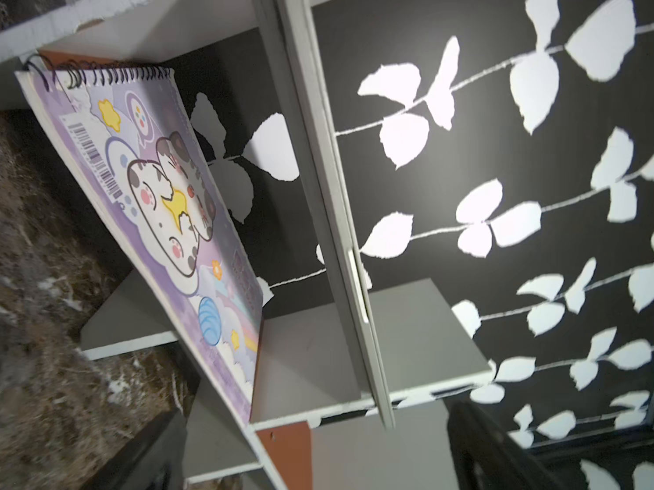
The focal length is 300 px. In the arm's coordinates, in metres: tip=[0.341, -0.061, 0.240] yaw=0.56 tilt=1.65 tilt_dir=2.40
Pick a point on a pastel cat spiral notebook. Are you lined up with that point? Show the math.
Pastel cat spiral notebook: at (169, 204)
Spot straight below the gripper: left of the image
Offset right in the image ≈ -0.089 m (measured parallel to the ground, though from here the point appears right of the landing spot)
Offset up in the image ≈ 0.156 m
Image right, in the arm's axes = (cos(yaw), sin(yaw)) = (cos(0.56), sin(0.56)) = (0.847, 0.531)
Image up, in the arm's axes = (-sin(yaw), cos(yaw)) = (-0.531, 0.847)
Move = offset right · image right + offset up · image up = -0.089 · (0.847, 0.531) + 0.156 · (-0.531, 0.847) = (-0.158, 0.085) m
Target = tip + move = (0.341, -0.061) + (-0.158, 0.085) = (0.183, 0.024) m
Distance to move = √((-0.158)² + 0.085²) = 0.179 m
Lined up (within 0.02 m)? 0.179 ≥ 0.02, so no
